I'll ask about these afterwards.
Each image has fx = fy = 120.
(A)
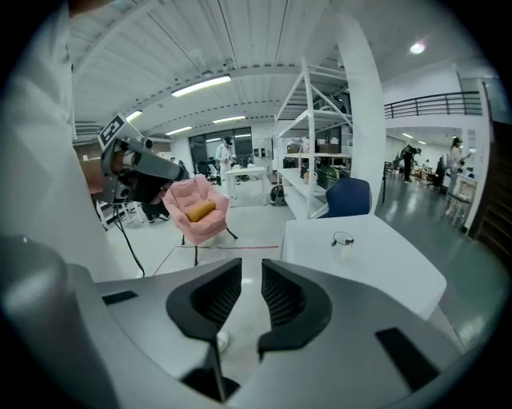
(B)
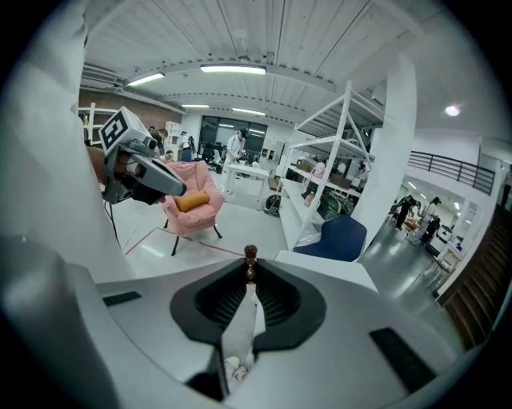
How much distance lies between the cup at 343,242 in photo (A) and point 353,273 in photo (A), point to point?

The vector from the cup at 343,242 in photo (A) to point 353,273 in photo (A) has a length of 0.13 m.

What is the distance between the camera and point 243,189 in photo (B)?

Point 243,189 in photo (B) has a depth from the camera of 3.90 m.

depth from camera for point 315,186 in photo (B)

The range from the camera to point 315,186 in photo (B) is 1.76 m.

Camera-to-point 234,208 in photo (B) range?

The estimated depth of point 234,208 in photo (B) from the camera is 2.60 m.

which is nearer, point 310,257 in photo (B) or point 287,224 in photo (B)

The nearer to the camera, of point 310,257 in photo (B) and point 287,224 in photo (B), is point 310,257 in photo (B).

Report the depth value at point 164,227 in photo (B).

The camera depth at point 164,227 in photo (B) is 1.48 m.

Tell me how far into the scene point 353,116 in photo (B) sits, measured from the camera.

Point 353,116 in photo (B) lies at roughly 1.02 m from the camera.

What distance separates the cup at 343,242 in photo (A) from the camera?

As far as I can tell, the cup at 343,242 in photo (A) is 0.36 m from the camera.

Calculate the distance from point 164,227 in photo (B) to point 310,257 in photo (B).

A string stretched from point 164,227 in photo (B) to point 310,257 in photo (B) would measure 1.84 m.

